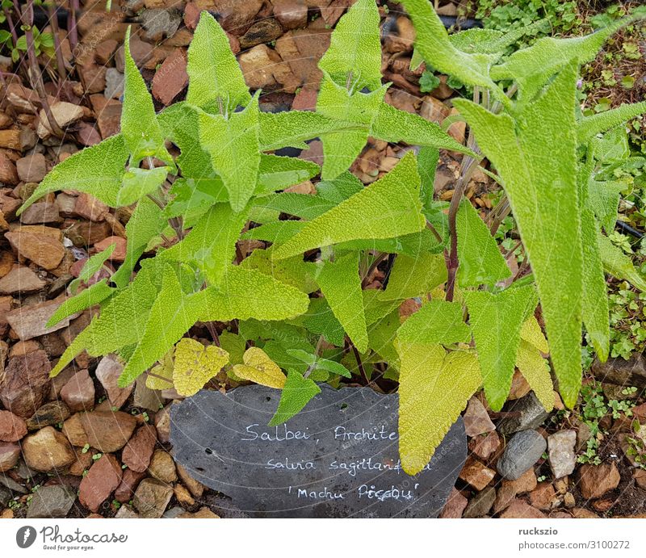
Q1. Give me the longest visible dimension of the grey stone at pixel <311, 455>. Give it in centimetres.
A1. 24.4 centimeters.

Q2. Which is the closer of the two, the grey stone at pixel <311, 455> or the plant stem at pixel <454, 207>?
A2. The plant stem.

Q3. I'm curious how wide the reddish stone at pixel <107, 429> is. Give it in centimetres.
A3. 4.6 centimeters.

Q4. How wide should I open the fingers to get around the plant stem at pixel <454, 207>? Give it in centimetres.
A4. 0.7 centimeters.

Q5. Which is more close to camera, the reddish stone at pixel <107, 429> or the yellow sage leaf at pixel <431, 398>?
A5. The yellow sage leaf.

